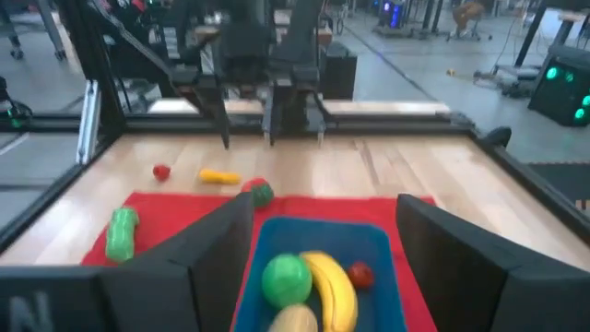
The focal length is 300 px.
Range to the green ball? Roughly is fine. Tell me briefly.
Looks like 27 centimetres.

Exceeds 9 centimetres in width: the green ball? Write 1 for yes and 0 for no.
0

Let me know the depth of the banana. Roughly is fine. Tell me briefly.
Around 28 centimetres.

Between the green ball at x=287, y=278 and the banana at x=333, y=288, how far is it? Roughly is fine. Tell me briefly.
About 5 centimetres apart.

